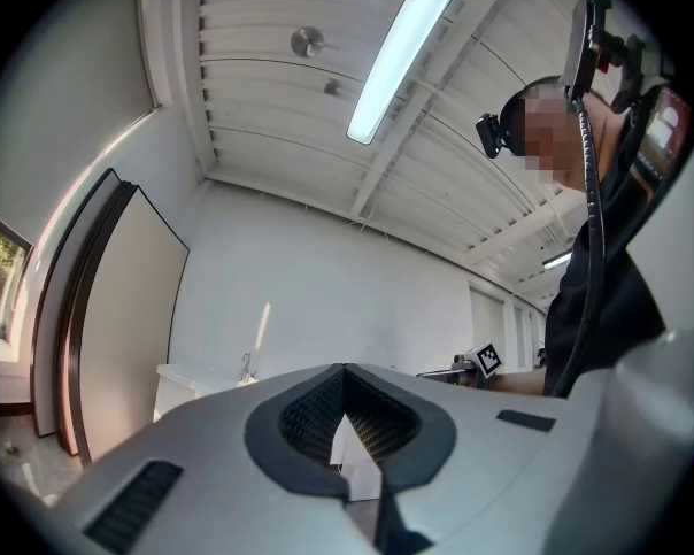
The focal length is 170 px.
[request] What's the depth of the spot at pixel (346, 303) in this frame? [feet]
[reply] I'd estimate 5.9 feet.
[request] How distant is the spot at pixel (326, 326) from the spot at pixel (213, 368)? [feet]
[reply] I'd say 3.7 feet.
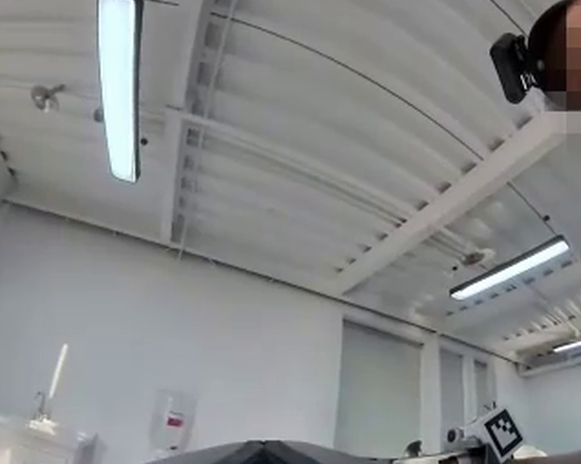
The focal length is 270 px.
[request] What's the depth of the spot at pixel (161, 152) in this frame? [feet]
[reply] I'd estimate 6.8 feet.
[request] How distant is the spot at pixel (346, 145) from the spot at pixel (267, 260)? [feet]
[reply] I'd say 5.2 feet.
